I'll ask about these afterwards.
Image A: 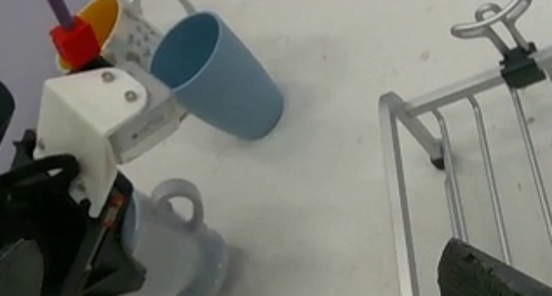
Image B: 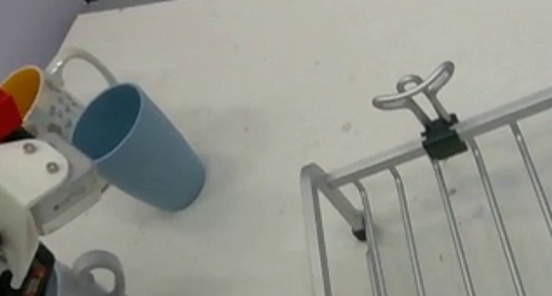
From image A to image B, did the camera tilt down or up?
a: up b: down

a

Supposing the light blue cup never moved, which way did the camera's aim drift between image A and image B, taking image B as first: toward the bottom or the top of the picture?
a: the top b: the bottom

b

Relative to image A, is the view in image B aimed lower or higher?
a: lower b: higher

b

